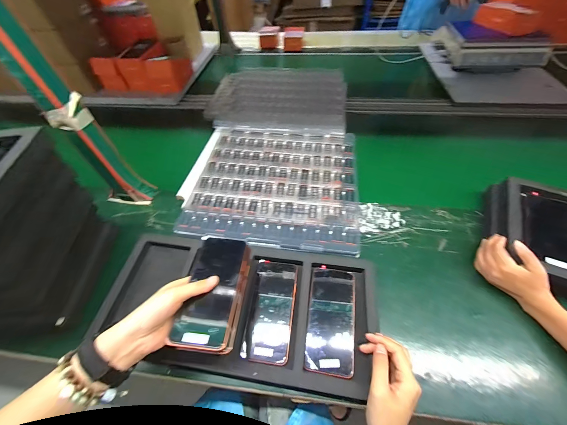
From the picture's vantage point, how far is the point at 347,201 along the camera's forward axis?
564 millimetres

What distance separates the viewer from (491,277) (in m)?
0.448

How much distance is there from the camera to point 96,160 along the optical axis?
523 mm

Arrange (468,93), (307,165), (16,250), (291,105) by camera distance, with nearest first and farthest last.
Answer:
1. (16,250)
2. (307,165)
3. (291,105)
4. (468,93)

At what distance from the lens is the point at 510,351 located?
15.65 inches

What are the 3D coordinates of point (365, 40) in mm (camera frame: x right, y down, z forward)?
(415, -871, 1223)

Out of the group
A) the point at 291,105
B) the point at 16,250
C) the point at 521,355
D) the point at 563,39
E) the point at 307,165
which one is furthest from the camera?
the point at 563,39

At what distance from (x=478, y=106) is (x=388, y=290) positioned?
816 mm

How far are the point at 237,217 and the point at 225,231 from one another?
4.4 cm

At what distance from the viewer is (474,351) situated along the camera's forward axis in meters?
0.398

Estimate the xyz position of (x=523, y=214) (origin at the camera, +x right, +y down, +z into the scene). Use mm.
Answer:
(486, 4, 489)

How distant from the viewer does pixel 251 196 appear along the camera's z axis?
0.577 m

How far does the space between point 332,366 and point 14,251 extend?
0.490m

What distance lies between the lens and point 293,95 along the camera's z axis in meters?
0.815

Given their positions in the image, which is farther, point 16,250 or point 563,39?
point 563,39

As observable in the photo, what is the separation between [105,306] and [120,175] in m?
0.288

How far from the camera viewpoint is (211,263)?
393 millimetres

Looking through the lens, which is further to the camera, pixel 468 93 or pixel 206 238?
pixel 468 93

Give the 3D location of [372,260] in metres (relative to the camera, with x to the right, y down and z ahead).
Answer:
(0.177, 0.097, 0.482)

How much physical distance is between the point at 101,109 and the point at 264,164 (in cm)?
63.9

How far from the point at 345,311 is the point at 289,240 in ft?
0.556

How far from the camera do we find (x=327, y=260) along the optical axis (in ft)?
1.563

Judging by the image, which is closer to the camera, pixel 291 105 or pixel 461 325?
pixel 461 325
